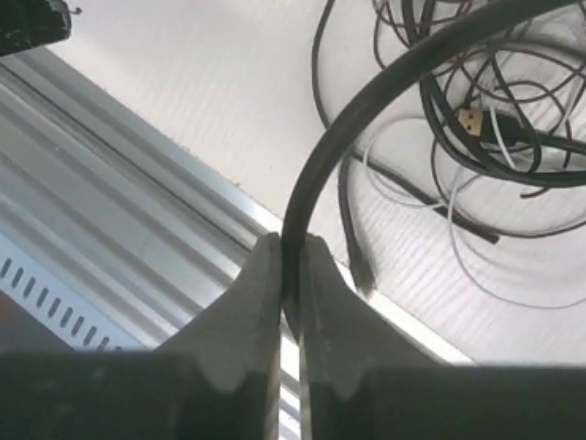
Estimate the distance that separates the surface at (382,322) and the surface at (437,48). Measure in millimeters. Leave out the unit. 61
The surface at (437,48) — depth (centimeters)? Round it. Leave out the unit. 12
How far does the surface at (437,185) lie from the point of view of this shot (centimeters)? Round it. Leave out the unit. 34
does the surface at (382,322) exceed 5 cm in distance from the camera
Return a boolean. true
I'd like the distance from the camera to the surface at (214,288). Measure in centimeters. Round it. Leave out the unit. 39
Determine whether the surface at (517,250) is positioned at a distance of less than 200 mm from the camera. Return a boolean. false
